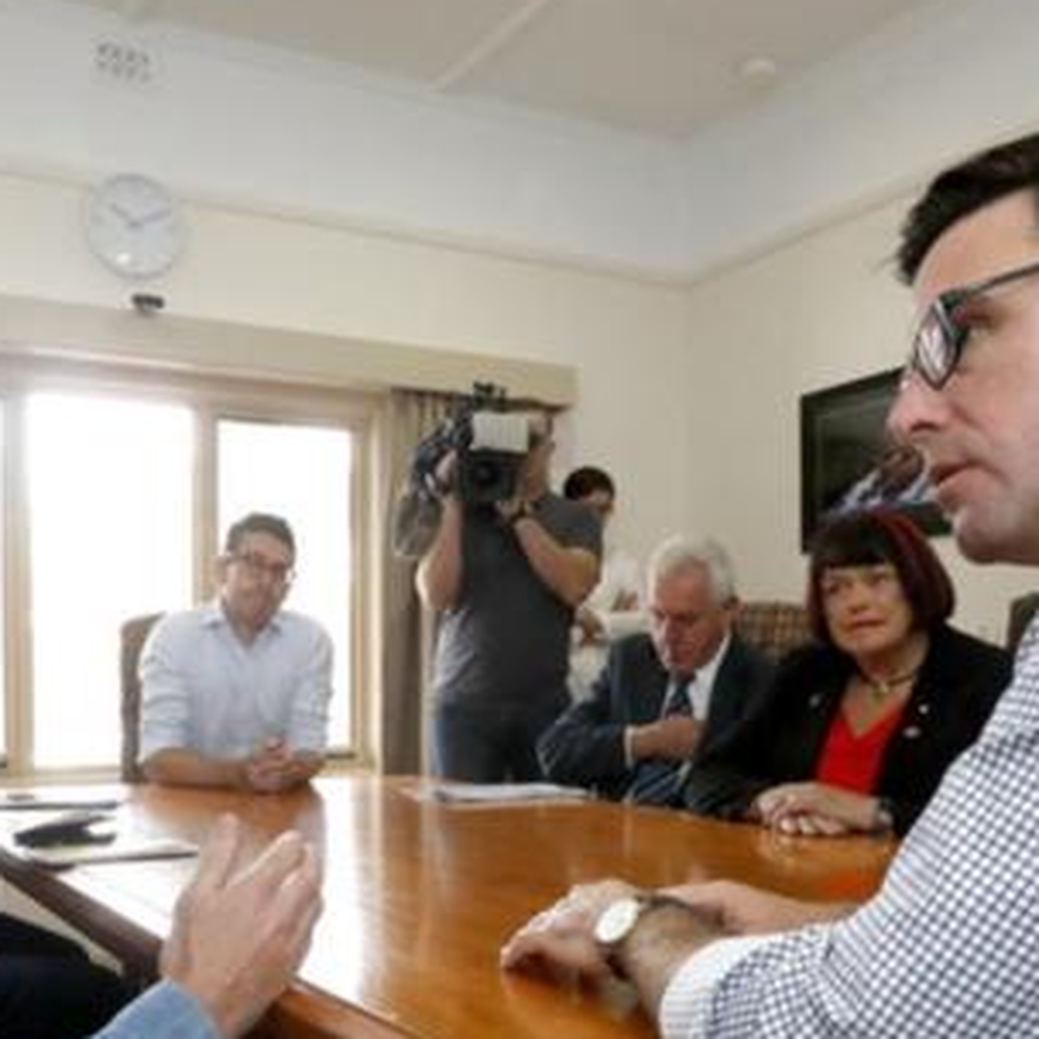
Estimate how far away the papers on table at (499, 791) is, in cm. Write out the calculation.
Edges: (410, 791), (588, 796)
Physical span ≈ 31.3 cm
Span in the image = √((588 - 410)² + (796 - 791)²) = 178 px
Focal length ≈ 1300 px
Depth = focal length × physical span / span in the image = 1300 × 31.3 / 178 = 228.6 cm
